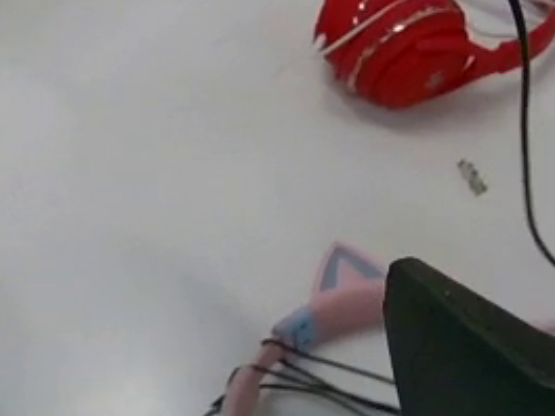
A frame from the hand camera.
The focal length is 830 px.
Out of the spot at pixel [204, 55] and the spot at pixel [381, 51], the one further from the camera is the spot at pixel [204, 55].
Out of the spot at pixel [99, 106] and the spot at pixel [476, 354], the one further from the camera is the spot at pixel [99, 106].
Measured from the camera, the spot at pixel [501, 59] is 585 mm away.
The depth of the spot at pixel [55, 183] is 604 mm.
The scene depth at the spot at pixel [429, 177] is 572 mm.
